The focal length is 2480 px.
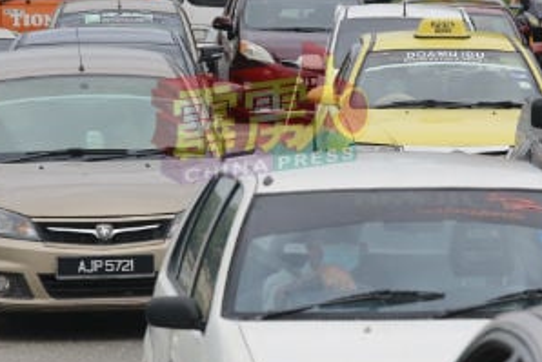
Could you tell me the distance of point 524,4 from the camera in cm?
3557

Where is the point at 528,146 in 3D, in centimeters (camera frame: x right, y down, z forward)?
(153, -21, 1472)

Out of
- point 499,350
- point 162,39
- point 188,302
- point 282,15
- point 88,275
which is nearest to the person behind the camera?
point 499,350

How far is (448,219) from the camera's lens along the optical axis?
8268 mm

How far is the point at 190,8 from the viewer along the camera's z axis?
36328 millimetres

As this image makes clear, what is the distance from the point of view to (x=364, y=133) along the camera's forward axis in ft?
54.7

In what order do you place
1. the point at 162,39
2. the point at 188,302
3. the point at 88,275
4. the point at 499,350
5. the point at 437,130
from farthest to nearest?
the point at 162,39 → the point at 437,130 → the point at 88,275 → the point at 188,302 → the point at 499,350

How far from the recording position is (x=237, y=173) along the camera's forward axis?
28.9 feet

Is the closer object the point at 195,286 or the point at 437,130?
the point at 195,286

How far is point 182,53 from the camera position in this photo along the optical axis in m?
20.9

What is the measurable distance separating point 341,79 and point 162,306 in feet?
33.4

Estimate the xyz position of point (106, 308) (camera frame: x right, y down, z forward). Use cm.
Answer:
(-88, 68, 1330)

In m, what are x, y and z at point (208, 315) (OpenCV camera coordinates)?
(-0.20, 0.43, 7.93)

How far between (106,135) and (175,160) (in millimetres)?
480

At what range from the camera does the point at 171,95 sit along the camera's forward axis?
15.0m

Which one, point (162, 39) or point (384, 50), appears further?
point (162, 39)

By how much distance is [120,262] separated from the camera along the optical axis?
13203 millimetres

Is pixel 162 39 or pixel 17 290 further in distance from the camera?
pixel 162 39

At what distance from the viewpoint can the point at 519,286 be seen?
8.10 m

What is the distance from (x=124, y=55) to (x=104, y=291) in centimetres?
260

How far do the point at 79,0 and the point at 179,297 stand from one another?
18900mm

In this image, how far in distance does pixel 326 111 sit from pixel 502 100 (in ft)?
4.17

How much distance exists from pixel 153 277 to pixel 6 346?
91 centimetres
